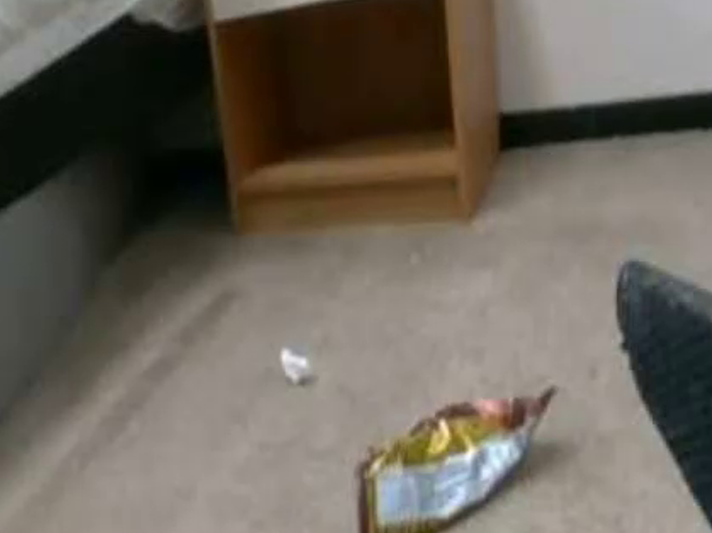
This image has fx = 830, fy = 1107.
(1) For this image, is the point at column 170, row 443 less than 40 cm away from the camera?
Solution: no
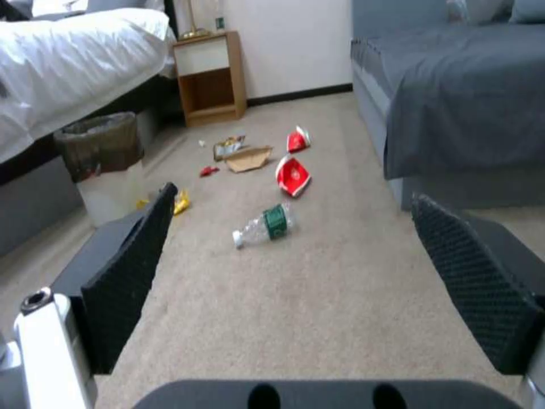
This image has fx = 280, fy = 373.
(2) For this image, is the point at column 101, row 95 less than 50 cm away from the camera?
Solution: no
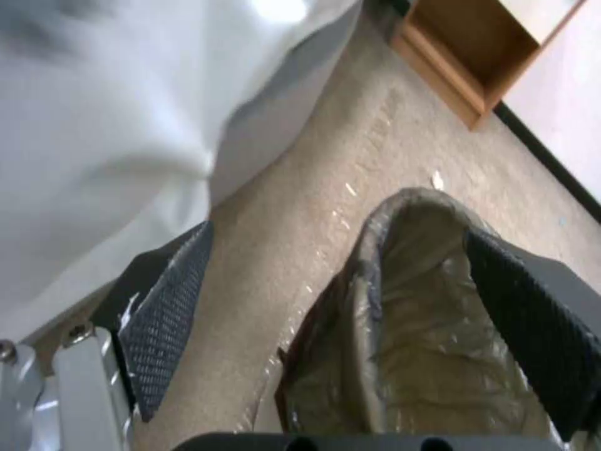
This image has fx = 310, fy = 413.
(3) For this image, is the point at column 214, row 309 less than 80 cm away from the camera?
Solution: yes
